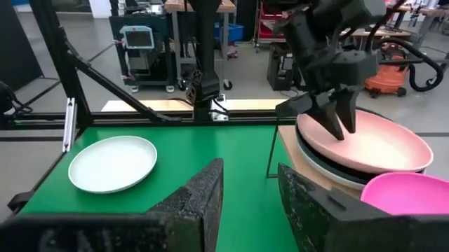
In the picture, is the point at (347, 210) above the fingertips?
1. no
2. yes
1
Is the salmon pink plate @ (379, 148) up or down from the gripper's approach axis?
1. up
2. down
2
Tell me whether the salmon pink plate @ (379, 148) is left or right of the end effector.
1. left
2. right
2
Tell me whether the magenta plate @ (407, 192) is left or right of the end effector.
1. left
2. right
2
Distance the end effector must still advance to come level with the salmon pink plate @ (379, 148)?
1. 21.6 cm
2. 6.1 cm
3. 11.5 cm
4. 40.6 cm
1
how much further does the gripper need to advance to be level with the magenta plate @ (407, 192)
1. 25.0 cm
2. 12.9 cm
2
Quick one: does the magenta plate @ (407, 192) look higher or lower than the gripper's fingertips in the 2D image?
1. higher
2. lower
2
